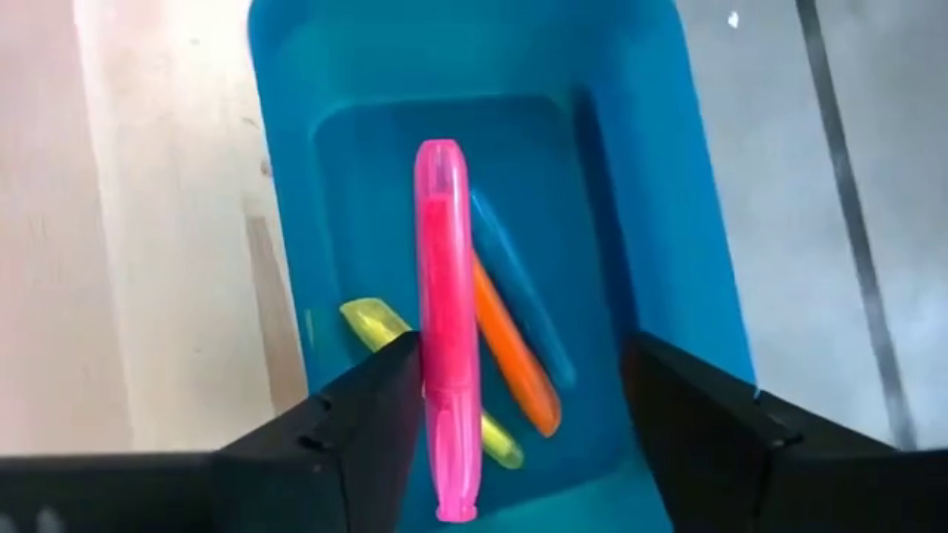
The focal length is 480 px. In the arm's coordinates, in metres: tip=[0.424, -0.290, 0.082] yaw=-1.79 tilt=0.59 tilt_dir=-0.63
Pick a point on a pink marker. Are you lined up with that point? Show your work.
Pink marker: at (442, 326)
Spot straight below the gripper: (454, 350)
Offset right in the picture ≈ -0.020 m
Offset up in the picture ≈ 0.005 m
Picture right, in the arm's axes = (cos(yaw), sin(yaw)) = (cos(-1.79), sin(-1.79)) = (-0.217, -0.976)
Picture up, in the arm's axes = (-sin(yaw), cos(yaw)) = (0.976, -0.217)
Move = offset right * picture right + offset up * picture up = -0.020 * (-0.217, -0.976) + 0.005 * (0.976, -0.217) = (0.009, 0.018) m
Goal = tip + move = (0.424, -0.290) + (0.009, 0.018) = (0.433, -0.272) m
Length of the move = sqrt(0.009^2 + 0.018^2) = 0.02012 m
Lined up (within 0.02 m)? 0.02012 >= 0.02, so no
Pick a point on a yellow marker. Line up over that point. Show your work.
Yellow marker: at (379, 329)
Spot straight below the gripper: (454, 350)
Offset right in the picture ≈ -0.029 m
Offset up in the picture ≈ 0.007 m
Picture right, in the arm's axes = (cos(yaw), sin(yaw)) = (cos(-1.79), sin(-1.79)) = (-0.217, -0.976)
Picture up, in the arm's axes = (-sin(yaw), cos(yaw)) = (0.976, -0.217)
Move = offset right * picture right + offset up * picture up = -0.029 * (-0.217, -0.976) + 0.007 * (0.976, -0.217) = (0.013, 0.027) m
Goal = tip + move = (0.424, -0.290) + (0.013, 0.027) = (0.437, -0.263) m
Length of the move = sqrt(0.013^2 + 0.027^2) = 0.030 m
Lined up to begin with (within 0.02 m)? 0.030 >= 0.02, so no
